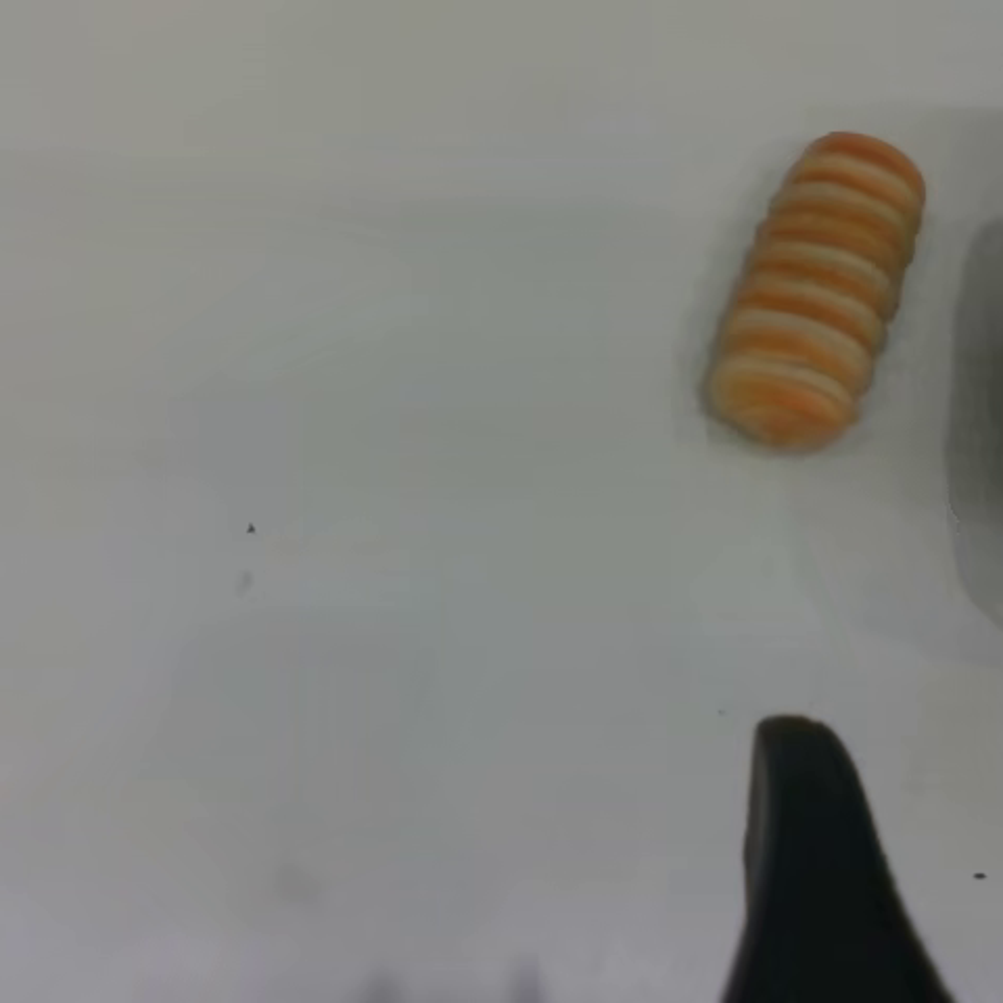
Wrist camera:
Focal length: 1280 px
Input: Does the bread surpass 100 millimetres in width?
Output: No
